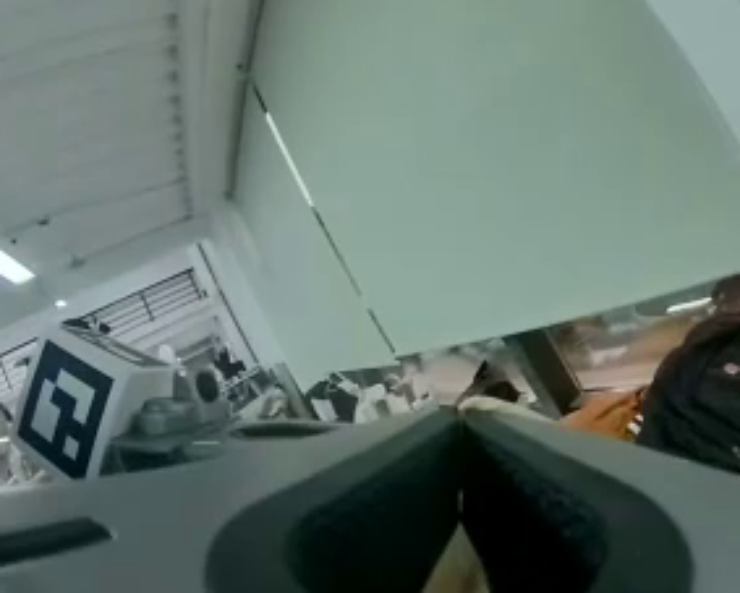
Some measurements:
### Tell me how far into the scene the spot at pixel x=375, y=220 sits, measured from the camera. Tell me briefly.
The spot at pixel x=375, y=220 sits about 5.1 feet away.

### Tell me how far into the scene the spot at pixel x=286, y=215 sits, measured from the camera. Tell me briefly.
The spot at pixel x=286, y=215 sits about 8.2 feet away.

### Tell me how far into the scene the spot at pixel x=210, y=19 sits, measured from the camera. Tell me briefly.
The spot at pixel x=210, y=19 sits about 5.5 feet away.

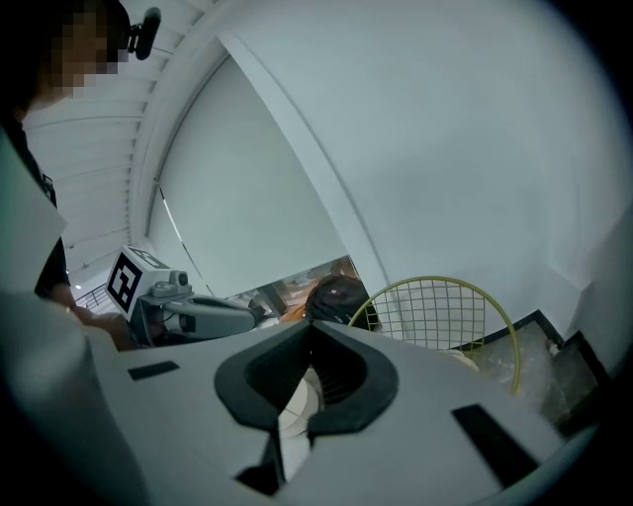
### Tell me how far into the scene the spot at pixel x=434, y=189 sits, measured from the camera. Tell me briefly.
The spot at pixel x=434, y=189 sits about 1.4 feet away.

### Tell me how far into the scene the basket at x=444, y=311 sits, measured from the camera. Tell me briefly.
The basket at x=444, y=311 sits about 1.7 feet away.

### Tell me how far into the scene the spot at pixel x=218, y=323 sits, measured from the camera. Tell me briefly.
The spot at pixel x=218, y=323 sits about 0.5 feet away.

